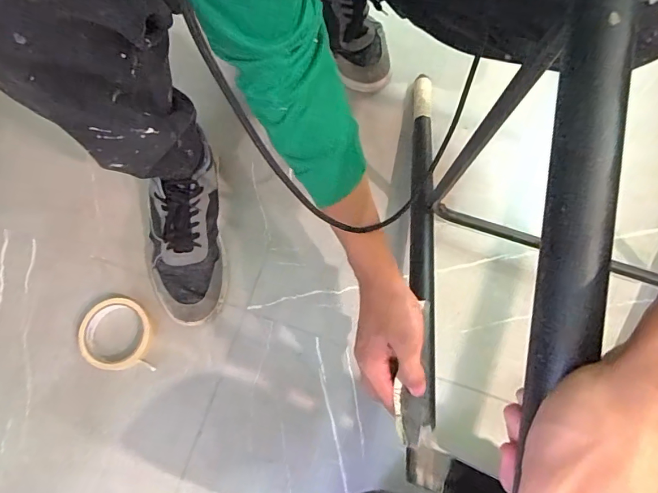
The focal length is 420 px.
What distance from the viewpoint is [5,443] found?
20.32 inches

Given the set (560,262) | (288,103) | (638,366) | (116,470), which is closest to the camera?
(638,366)

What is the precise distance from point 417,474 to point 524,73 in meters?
0.394

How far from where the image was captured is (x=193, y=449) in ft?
1.753

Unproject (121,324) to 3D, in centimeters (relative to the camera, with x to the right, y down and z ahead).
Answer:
(-28.8, 10.8, 56.2)

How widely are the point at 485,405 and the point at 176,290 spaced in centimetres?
44.1

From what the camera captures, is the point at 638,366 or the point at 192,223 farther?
the point at 192,223

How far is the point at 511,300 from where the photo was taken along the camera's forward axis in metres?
0.618

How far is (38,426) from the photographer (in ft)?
1.724

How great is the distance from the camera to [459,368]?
59.5 cm

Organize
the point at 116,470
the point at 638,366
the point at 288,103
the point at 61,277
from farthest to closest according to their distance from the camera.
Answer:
the point at 61,277 > the point at 116,470 > the point at 288,103 > the point at 638,366

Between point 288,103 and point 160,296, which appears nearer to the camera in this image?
point 288,103

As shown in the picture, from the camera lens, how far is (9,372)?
54.2 centimetres

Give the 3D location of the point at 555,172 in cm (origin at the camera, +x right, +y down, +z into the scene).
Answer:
(11.9, -3.9, 23.5)

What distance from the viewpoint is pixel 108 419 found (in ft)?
1.741

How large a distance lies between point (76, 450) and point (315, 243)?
0.422m

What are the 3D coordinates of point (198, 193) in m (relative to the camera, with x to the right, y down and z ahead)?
(-0.173, -0.071, 0.545)

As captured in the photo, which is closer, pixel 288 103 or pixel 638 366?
pixel 638 366

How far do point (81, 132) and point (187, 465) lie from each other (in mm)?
431

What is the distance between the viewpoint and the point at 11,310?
56.7 centimetres

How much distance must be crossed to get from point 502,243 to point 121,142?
1.724 ft

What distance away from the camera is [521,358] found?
58.3 cm

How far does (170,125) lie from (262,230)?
0.863 ft
